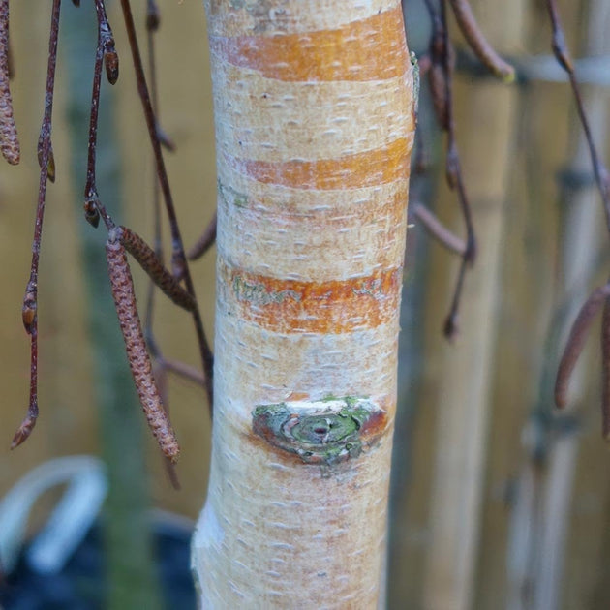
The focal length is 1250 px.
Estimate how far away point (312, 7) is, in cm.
22.1
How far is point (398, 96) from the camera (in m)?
0.23
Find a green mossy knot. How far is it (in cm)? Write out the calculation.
Pixel: (316, 427)
Edge pixels: (253, 427), (378, 412)
Size in pixels = √((378 - 253)² + (427 - 412)²) = 126 px
Physical size ≈ 2.5 cm
Depth = focal length · physical size / size in pixels = 1250 · 2.5 / 126 = 24.8 cm
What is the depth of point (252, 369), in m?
0.25
